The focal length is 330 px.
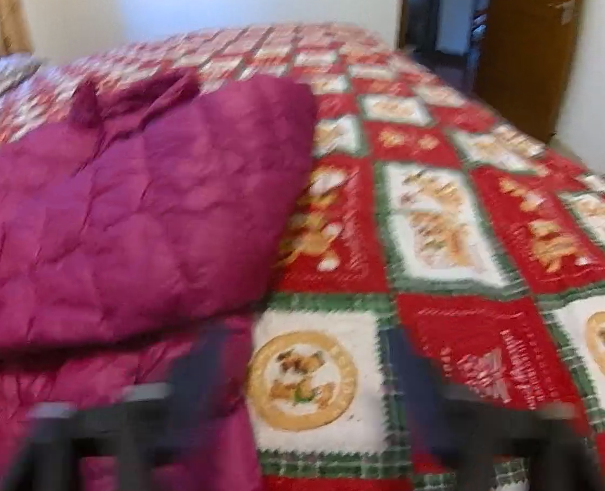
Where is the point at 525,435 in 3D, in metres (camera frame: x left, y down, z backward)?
(-0.051, 0.043, -0.054)

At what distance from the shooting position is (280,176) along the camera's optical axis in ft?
0.700

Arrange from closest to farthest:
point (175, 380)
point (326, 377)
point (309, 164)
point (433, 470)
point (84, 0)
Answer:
point (175, 380) < point (433, 470) < point (326, 377) < point (309, 164) < point (84, 0)

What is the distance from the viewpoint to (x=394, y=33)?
1.854 meters

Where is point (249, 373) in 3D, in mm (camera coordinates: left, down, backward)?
(25, 61, -148)

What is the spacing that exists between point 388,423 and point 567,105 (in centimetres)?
220.7

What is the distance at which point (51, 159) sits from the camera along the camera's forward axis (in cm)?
29.0

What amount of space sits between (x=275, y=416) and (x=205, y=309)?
0.062 m

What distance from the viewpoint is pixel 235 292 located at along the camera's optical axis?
165mm

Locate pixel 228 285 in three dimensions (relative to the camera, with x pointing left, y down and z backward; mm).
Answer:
(37, 20, -163)

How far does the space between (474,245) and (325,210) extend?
109mm

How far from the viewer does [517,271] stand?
18.7 cm

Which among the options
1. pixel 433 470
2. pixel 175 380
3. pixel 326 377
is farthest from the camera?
pixel 326 377

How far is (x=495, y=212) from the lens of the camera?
233mm

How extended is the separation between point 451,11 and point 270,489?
429.0cm

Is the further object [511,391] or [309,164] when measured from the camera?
[309,164]

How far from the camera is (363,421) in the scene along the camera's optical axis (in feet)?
0.430

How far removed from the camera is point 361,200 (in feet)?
0.801

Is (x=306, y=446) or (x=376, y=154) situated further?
(x=376, y=154)

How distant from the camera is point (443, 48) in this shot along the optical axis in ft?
10.438

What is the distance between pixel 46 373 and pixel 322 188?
0.228 metres

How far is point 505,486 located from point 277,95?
29.0cm

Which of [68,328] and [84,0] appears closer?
[68,328]
